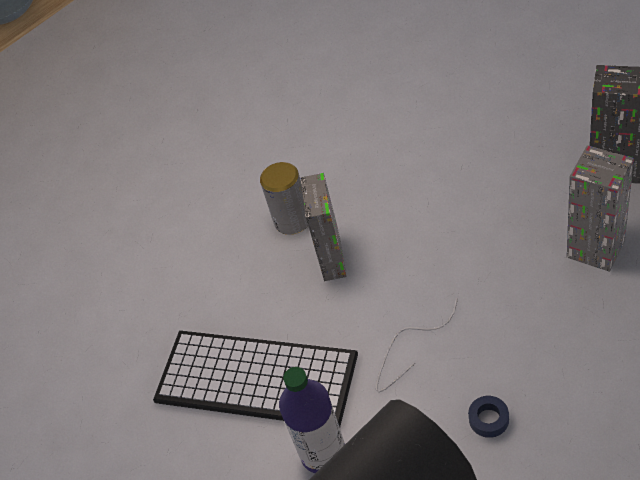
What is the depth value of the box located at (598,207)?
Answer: 1.43 metres
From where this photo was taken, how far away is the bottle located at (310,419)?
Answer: 1.28 metres
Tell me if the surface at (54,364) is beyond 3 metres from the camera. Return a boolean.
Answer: false
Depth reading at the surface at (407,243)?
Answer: 1.64 metres
